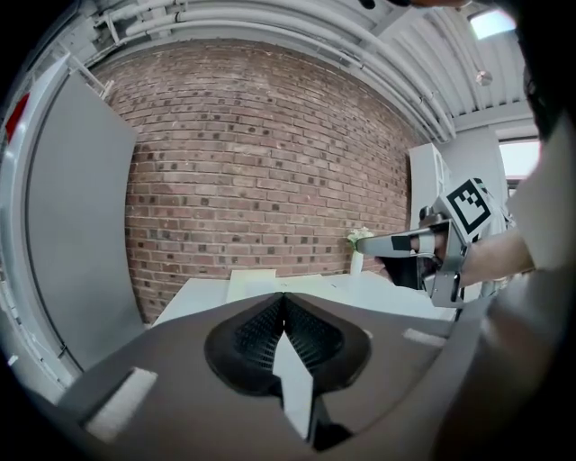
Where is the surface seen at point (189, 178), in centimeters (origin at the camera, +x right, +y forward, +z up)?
(-48.6, 57.9, 25.1)

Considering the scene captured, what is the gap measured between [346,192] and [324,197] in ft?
0.60

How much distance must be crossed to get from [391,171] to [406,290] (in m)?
1.01

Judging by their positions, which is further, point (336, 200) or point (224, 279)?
point (336, 200)

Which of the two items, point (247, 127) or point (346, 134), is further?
point (346, 134)

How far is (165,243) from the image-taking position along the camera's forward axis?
56.9 centimetres

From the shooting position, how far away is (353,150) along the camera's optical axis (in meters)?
0.85

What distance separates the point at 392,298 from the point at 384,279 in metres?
0.27

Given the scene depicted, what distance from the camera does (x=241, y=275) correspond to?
64.5 centimetres

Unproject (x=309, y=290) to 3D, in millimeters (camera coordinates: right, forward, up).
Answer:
(119, 649, -316)

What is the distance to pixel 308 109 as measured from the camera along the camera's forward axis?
725 millimetres

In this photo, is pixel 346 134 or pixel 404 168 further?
pixel 404 168

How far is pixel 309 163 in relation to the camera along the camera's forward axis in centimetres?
76.2

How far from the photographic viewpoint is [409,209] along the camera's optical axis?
3.770 feet

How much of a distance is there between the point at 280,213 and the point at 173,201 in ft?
1.87

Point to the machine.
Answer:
(251, 284)

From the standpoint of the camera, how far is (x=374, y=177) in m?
0.94

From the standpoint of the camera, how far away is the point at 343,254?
90.0 cm
